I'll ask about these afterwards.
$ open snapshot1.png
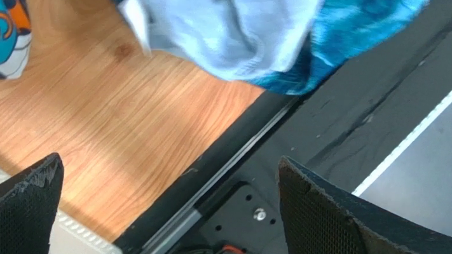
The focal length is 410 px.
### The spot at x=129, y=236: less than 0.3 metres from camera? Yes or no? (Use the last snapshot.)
No.

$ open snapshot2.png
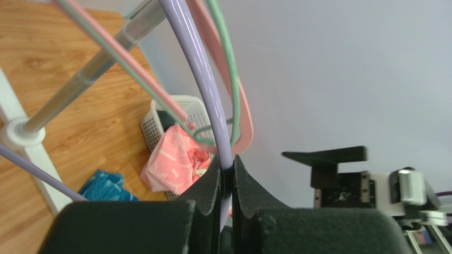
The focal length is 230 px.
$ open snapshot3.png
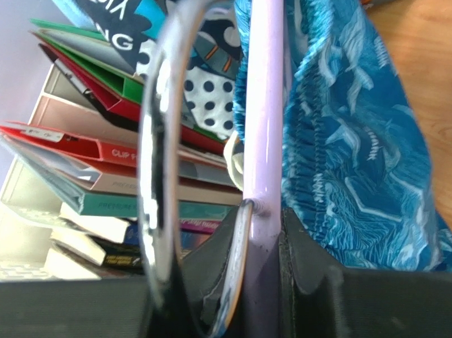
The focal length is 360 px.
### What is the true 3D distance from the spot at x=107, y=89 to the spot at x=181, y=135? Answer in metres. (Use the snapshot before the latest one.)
0.243

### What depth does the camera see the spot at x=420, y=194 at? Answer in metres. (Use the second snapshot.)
0.272

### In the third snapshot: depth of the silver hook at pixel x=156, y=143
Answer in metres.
0.059

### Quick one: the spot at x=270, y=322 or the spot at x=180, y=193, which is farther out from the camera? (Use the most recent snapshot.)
spot at x=180, y=193

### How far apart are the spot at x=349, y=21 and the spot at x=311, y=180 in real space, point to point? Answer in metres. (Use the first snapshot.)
0.248

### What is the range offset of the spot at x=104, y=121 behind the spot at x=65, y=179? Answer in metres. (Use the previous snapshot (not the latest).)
0.125

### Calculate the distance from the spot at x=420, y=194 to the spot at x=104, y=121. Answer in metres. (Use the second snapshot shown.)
0.648

